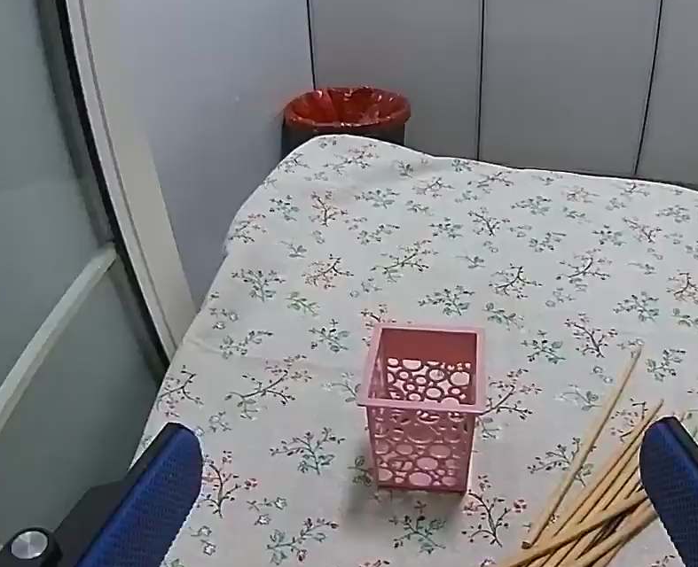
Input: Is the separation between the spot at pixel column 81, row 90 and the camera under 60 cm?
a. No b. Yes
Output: b
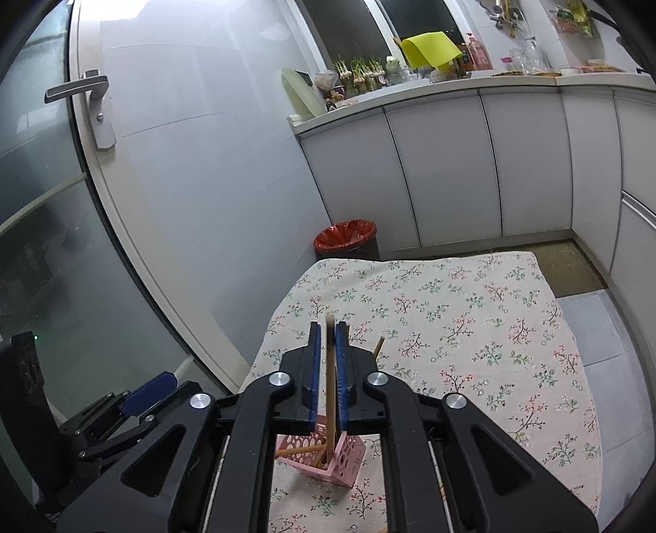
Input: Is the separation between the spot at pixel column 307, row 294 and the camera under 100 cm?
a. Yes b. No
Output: a
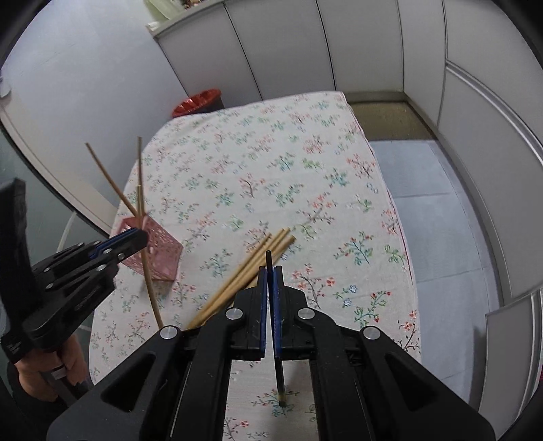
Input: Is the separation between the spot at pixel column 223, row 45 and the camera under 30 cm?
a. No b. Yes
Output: a
